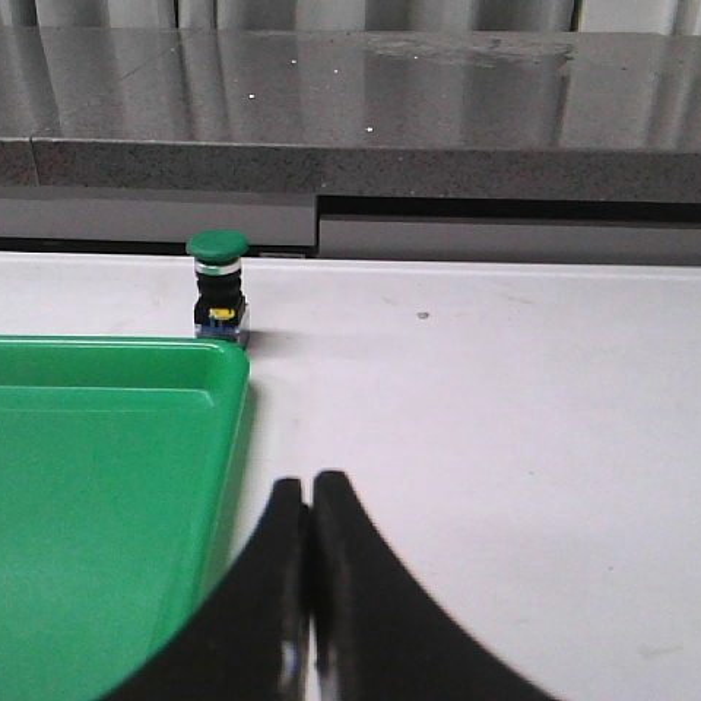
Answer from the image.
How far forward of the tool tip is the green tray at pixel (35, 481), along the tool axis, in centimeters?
22.4 cm.
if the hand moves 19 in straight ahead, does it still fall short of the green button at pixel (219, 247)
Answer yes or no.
No.
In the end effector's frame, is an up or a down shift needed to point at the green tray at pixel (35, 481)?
Down.
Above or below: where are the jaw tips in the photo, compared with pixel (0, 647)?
Above.
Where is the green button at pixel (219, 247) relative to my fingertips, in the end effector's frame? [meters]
0.054 m left / 0.032 m down / 0.329 m forward.
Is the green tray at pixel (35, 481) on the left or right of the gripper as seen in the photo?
Left.
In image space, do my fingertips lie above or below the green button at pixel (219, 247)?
Below.
